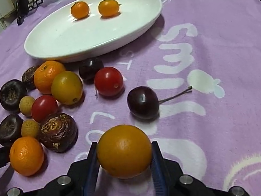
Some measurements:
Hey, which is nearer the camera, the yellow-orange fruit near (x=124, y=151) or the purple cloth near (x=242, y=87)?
yellow-orange fruit

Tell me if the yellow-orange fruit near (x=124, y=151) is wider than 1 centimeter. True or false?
True.

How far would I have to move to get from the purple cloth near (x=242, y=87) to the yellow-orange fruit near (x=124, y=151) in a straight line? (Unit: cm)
14.2

